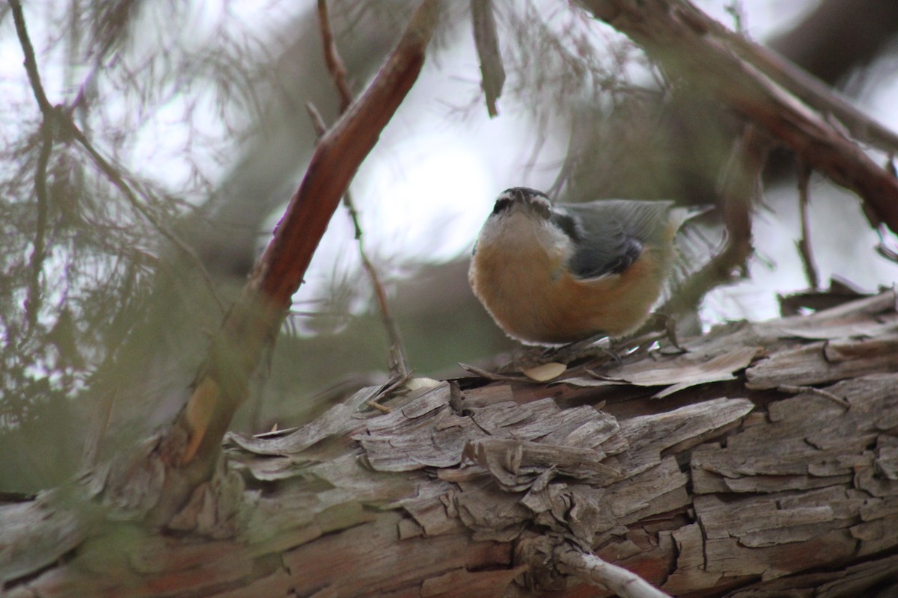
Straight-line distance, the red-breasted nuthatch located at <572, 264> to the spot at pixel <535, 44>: 7 centimetres.
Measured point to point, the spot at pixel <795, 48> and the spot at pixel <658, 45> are 19 centimetres apart.
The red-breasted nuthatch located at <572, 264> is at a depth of 35 centimetres.
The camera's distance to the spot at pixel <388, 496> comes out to 25 centimetres.
